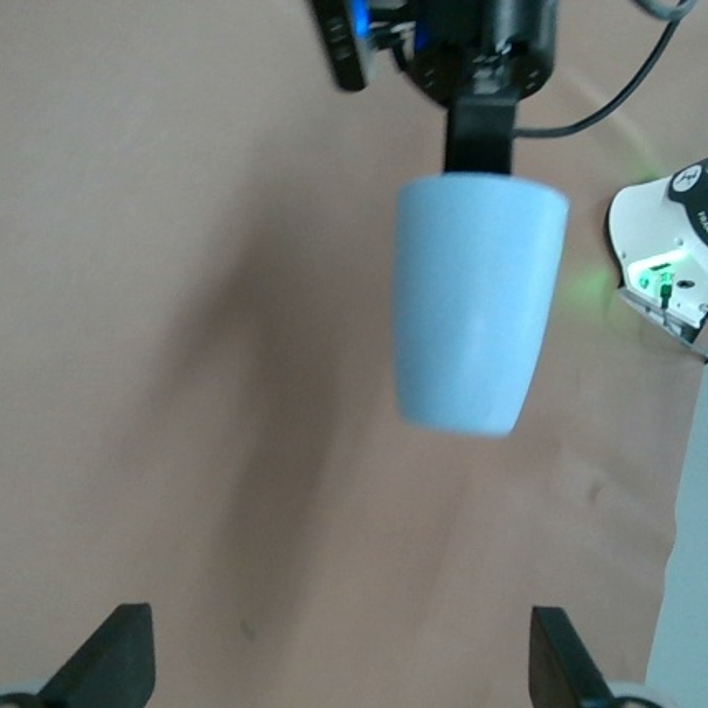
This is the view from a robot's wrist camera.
How much space is there between your fingertips and the light blue cup at (481, 235), in m? Number only. 0.197
